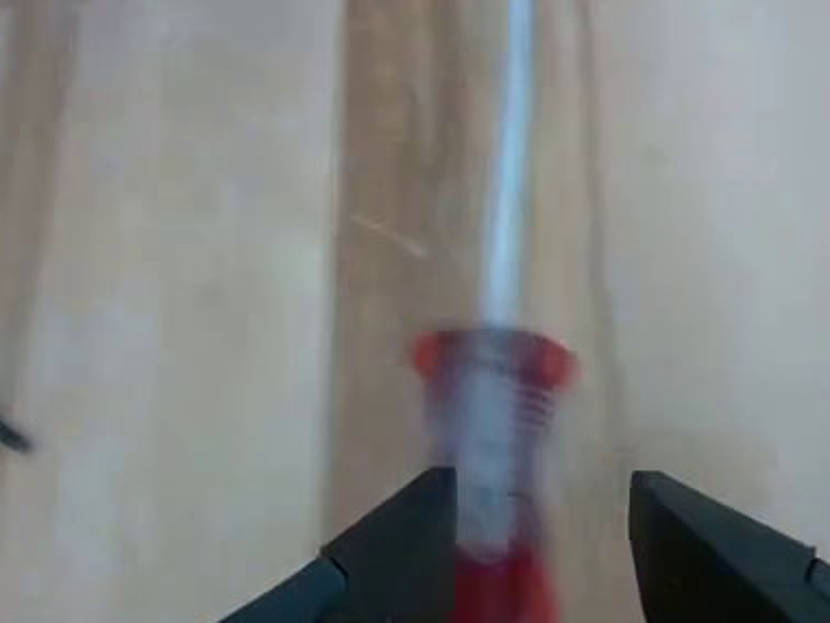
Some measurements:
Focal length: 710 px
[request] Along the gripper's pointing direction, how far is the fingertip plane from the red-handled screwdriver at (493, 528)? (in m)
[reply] Roughly 0.023 m.
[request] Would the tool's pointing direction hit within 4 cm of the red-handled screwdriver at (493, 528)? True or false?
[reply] True
